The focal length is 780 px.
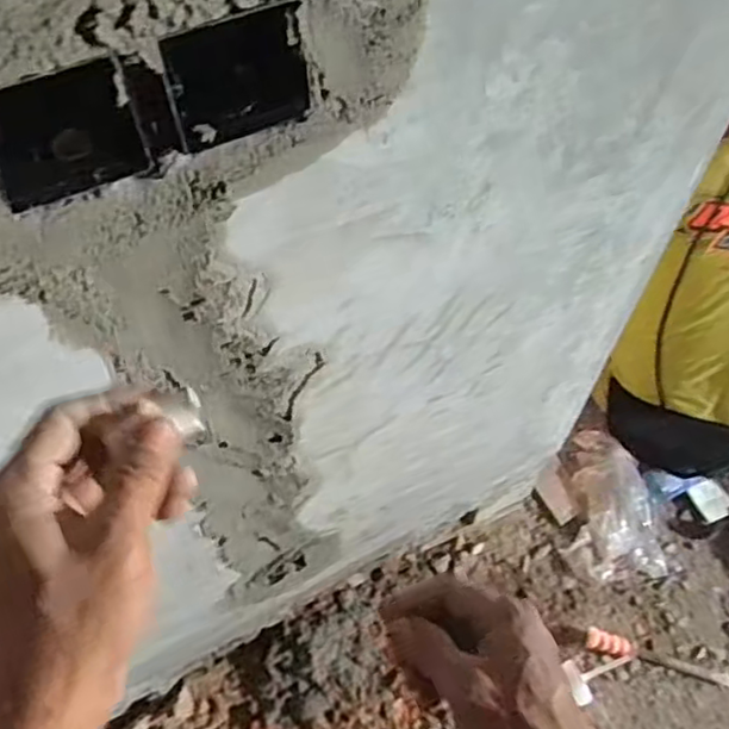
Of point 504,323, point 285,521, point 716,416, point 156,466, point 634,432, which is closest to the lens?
point 156,466

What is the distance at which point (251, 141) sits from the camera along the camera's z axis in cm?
40.0

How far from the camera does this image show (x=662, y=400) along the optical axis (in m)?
1.277

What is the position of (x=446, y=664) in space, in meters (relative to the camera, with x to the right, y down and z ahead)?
(0.046, 0.164, 0.437)

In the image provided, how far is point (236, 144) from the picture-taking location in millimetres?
398

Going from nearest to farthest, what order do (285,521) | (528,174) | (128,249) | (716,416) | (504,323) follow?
(128,249) → (528,174) → (504,323) → (285,521) → (716,416)

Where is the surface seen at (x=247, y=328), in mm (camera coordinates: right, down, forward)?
(-81, -26, 549)

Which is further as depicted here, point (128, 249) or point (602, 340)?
point (602, 340)

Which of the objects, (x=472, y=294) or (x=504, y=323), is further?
(x=504, y=323)

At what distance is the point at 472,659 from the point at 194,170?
1.005 feet

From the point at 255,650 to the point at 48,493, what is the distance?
112.2 centimetres

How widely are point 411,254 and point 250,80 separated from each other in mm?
193

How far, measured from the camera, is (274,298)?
20.89 inches

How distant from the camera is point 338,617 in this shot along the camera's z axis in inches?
54.54

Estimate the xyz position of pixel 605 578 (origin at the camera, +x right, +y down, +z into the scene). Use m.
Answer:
(0.449, 0.395, 1.442)

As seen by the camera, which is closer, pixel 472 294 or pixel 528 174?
pixel 528 174

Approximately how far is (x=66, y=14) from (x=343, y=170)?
0.600 feet

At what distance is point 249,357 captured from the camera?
0.585 meters

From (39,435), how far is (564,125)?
0.380 m

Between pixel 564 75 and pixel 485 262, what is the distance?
19.1cm

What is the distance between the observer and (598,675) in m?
1.352

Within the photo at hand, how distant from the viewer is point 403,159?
1.526ft

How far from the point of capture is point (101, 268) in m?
0.427
